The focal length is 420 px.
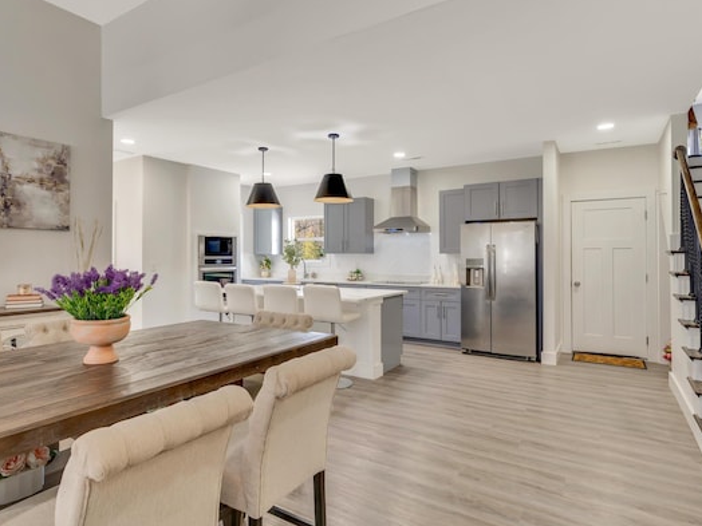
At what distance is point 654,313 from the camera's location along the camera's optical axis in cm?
523

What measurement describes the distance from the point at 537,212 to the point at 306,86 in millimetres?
3712

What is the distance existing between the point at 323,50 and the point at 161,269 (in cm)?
417

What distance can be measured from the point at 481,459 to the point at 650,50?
295cm

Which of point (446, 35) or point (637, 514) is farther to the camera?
point (446, 35)

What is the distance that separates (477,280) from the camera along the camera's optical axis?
225 inches

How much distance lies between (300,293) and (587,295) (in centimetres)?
377

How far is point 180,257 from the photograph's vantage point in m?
6.06

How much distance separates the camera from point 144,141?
485 cm

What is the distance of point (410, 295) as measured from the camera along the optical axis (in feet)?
20.7

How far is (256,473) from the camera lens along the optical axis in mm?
1462

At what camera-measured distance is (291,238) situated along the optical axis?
26.5ft

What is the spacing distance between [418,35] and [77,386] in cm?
262

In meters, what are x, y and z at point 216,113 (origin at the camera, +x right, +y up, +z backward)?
(-1.28, 1.43, -3.90)

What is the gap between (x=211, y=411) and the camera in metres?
1.10

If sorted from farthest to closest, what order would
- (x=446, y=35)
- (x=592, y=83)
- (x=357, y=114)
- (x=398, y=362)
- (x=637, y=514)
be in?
1. (x=398, y=362)
2. (x=357, y=114)
3. (x=592, y=83)
4. (x=446, y=35)
5. (x=637, y=514)

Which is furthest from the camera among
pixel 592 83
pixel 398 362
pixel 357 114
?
pixel 398 362

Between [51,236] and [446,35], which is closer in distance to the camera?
[446,35]

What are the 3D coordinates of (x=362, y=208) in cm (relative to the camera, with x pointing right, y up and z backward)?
(18, 92, -699)

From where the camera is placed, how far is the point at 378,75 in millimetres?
3176

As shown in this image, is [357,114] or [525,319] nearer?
[357,114]

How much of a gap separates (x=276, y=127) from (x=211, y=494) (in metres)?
3.82

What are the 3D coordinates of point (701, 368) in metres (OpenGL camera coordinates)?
(2.55, -0.77, -3.17)
